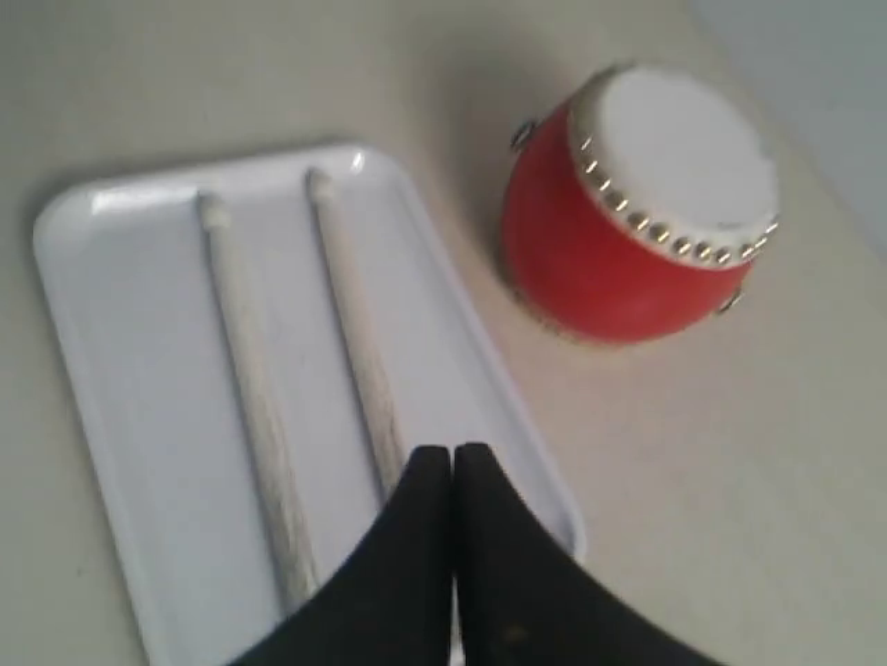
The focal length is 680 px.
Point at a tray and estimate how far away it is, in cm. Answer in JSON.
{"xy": [124, 375], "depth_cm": 30.5}
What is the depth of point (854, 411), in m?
0.460
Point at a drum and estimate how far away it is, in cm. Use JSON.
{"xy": [638, 208], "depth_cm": 30.5}
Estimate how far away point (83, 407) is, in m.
0.292
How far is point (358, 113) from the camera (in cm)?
42.3
